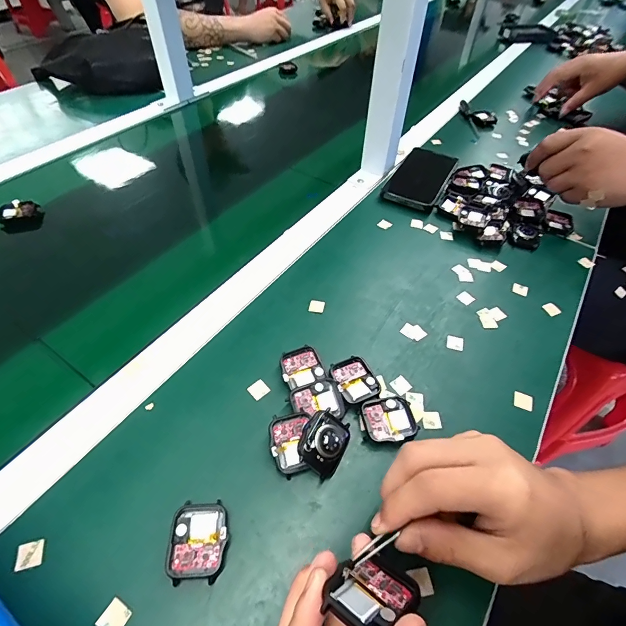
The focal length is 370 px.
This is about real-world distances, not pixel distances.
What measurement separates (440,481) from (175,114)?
81.1 centimetres

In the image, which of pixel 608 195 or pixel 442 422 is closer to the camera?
pixel 442 422

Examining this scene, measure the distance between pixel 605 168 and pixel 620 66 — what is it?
45.6 cm

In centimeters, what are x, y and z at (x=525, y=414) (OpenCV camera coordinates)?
(19.1, 9.0, 32.8)

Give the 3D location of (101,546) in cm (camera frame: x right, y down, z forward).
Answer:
(-14.8, 16.3, 25.6)

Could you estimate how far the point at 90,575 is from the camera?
0.806 ft

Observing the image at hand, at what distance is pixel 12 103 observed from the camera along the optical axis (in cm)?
70.2

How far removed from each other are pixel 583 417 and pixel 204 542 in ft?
3.139

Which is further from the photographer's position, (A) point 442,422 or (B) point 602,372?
(B) point 602,372

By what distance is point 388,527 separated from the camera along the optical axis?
21.0 centimetres

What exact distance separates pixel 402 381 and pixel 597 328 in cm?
50.8

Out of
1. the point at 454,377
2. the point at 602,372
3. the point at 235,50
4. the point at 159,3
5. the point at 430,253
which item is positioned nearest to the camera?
the point at 454,377

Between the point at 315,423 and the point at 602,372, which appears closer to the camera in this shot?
the point at 315,423

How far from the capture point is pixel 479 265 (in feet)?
1.479

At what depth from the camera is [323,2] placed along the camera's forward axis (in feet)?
3.501

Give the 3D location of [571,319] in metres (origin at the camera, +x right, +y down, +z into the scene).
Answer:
(0.281, 0.007, 0.399)

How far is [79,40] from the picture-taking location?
27.14 inches

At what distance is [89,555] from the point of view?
253mm

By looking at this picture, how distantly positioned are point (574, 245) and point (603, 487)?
33.6 centimetres

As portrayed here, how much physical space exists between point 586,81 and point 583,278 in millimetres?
535

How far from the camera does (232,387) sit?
1.094ft

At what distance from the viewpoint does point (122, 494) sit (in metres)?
0.278

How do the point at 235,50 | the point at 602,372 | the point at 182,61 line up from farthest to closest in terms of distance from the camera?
the point at 235,50 > the point at 602,372 > the point at 182,61
